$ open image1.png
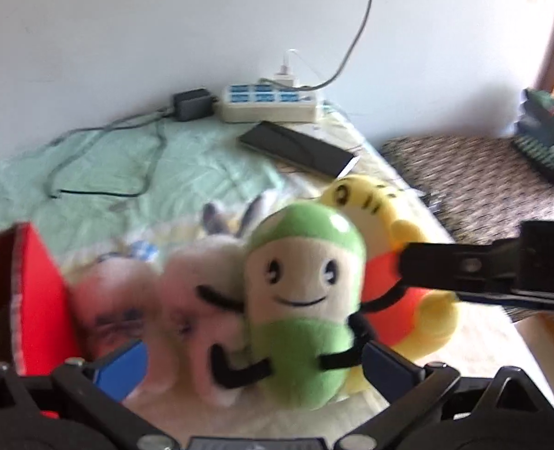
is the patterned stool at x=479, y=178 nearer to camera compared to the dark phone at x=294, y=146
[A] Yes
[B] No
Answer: B
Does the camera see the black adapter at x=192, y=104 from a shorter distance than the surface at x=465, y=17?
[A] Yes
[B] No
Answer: A
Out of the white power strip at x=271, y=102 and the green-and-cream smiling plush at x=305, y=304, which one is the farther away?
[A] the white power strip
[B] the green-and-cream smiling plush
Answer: A
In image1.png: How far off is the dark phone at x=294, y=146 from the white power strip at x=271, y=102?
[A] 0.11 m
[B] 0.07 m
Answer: A
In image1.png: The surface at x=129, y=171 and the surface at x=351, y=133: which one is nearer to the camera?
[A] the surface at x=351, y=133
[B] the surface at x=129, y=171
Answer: B
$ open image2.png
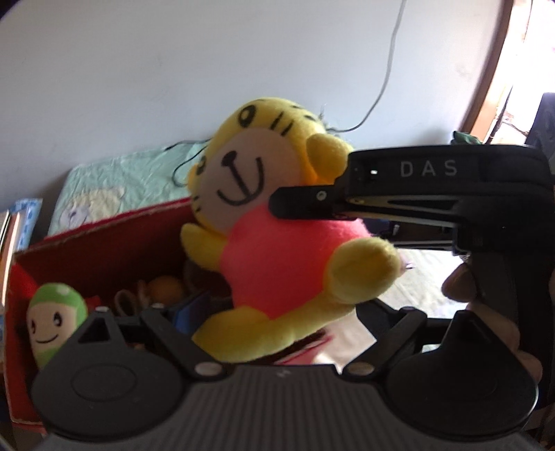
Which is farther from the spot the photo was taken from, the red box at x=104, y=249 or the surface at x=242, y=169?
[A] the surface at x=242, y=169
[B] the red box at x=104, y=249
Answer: B
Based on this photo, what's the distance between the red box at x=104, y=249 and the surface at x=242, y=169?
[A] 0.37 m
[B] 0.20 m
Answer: B
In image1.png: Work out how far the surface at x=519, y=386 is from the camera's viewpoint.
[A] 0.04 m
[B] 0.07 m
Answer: B
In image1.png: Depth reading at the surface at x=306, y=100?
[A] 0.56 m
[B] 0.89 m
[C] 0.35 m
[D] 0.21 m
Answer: A
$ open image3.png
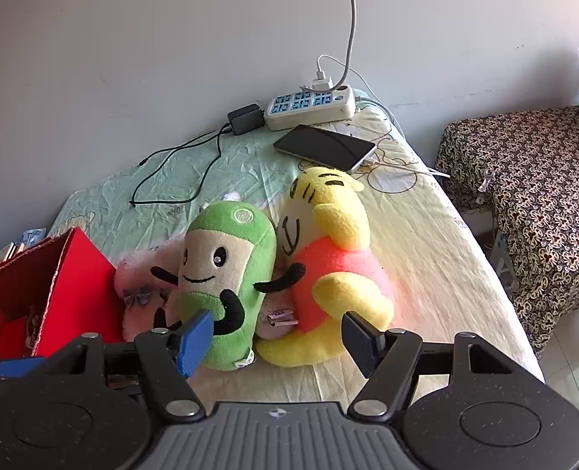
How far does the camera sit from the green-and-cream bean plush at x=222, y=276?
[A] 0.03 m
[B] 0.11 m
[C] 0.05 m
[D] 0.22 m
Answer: D
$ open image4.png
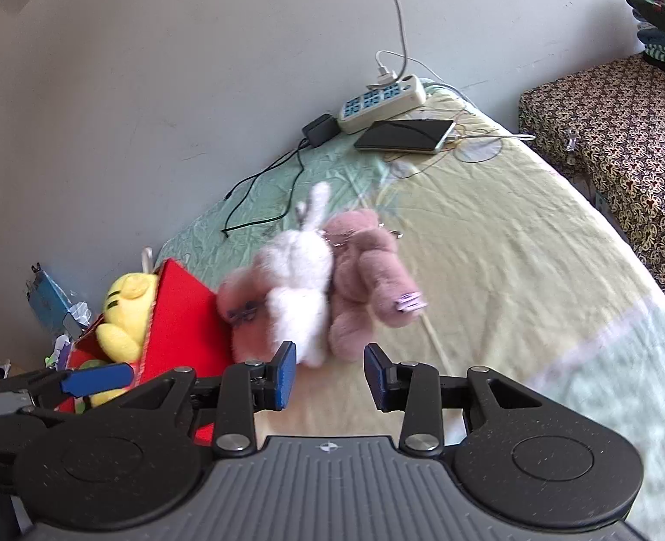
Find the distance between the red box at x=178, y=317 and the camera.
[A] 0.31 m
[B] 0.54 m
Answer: A
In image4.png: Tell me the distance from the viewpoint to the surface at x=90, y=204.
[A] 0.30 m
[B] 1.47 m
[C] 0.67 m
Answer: C
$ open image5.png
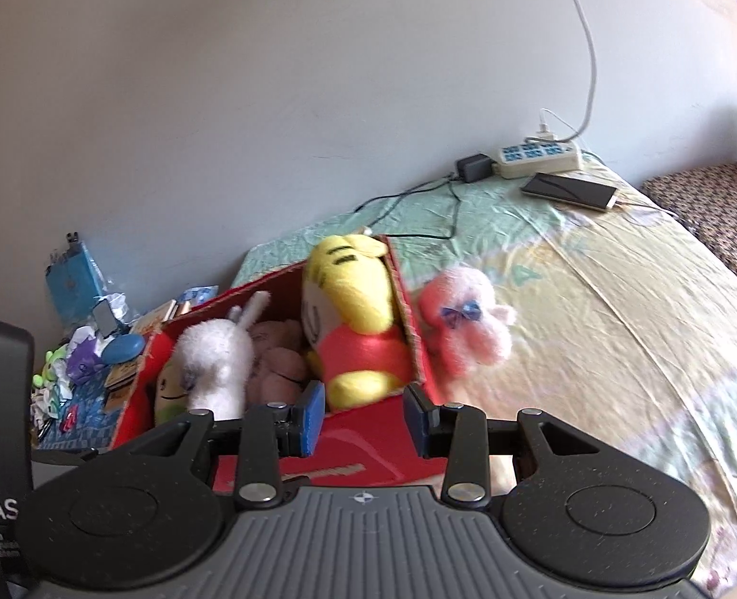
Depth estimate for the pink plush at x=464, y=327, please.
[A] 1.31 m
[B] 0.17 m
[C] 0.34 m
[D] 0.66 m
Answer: C
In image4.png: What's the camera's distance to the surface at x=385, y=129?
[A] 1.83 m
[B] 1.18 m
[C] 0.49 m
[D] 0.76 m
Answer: C
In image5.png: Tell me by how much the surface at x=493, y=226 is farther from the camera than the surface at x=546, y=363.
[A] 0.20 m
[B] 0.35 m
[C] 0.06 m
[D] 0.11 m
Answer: A
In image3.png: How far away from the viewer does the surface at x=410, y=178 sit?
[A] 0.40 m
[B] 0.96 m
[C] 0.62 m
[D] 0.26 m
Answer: A
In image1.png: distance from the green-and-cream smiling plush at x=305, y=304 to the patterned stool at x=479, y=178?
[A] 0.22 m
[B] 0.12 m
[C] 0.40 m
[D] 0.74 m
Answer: D
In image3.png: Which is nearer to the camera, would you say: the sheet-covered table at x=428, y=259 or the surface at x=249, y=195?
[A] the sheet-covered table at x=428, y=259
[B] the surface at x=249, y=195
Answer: A
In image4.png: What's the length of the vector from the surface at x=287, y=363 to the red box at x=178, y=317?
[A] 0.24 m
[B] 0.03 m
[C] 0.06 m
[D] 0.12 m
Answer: A
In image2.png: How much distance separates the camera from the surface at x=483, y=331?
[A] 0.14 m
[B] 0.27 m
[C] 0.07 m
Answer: C
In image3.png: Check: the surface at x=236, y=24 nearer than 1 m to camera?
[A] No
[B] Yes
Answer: B
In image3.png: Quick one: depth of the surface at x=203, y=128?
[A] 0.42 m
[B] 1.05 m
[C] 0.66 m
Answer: C
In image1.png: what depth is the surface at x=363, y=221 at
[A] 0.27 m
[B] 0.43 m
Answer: A
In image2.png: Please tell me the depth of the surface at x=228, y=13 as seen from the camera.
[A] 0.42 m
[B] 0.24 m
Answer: A
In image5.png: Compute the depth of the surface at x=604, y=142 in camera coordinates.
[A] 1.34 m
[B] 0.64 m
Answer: B
